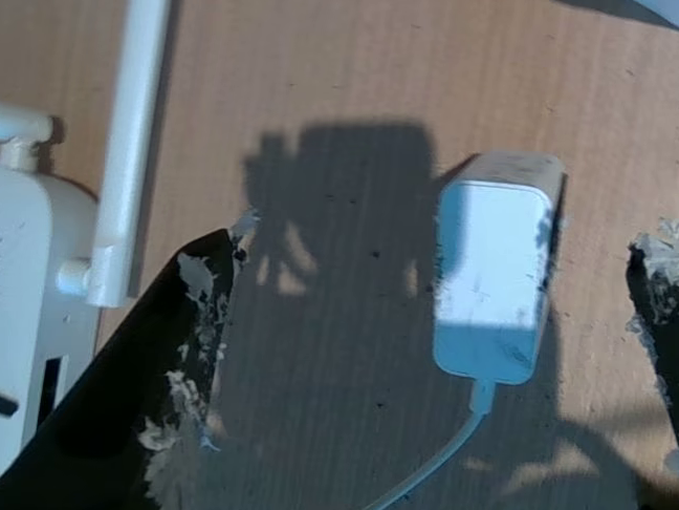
The camera sees the adapter @ 493,266 at a depth of 6.4 inches.
Measured from the camera, point 645,152 is 8.6 inches away.
The range from the camera to point 287,63 is 10.3 inches.
How much farther point 343,509 is than point 640,461 from the camera: 1.4 inches.
